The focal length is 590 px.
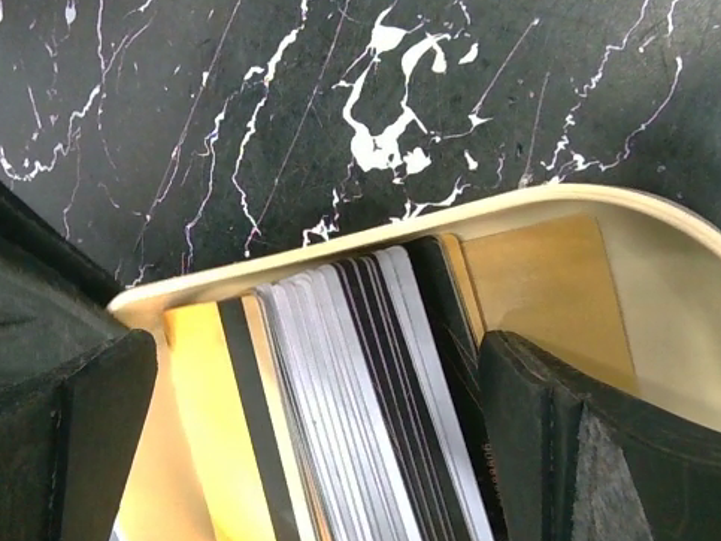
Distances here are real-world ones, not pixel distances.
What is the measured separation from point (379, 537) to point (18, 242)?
12.8 cm

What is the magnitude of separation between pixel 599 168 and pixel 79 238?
202 mm

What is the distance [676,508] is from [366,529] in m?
0.105

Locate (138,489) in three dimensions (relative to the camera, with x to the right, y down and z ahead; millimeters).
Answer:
(-67, 66, 174)

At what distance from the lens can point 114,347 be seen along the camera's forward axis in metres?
0.128

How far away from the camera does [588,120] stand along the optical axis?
0.457 feet

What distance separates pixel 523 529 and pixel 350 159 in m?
0.107

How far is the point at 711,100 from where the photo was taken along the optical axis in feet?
0.417

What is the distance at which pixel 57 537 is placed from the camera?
3.60 inches

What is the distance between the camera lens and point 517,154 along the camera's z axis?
5.87 inches

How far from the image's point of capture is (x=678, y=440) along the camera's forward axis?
77mm

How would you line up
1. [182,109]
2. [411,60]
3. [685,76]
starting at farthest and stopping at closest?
1. [182,109]
2. [411,60]
3. [685,76]

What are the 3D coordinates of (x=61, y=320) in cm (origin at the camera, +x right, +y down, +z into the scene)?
(-8.5, 1.4, 16.5)

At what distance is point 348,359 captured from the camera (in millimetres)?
149

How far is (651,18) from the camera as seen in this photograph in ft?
0.422

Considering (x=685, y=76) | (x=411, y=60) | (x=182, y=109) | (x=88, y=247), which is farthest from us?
(x=88, y=247)

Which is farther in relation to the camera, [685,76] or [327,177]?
[327,177]

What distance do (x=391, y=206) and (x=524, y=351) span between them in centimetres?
6.2

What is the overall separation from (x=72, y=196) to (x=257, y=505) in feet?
0.490

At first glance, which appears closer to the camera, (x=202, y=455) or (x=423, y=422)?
(x=423, y=422)

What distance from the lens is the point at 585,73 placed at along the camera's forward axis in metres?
0.137

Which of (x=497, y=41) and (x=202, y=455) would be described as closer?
(x=497, y=41)

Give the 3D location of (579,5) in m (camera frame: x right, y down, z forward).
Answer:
(0.050, -0.061, 0.135)
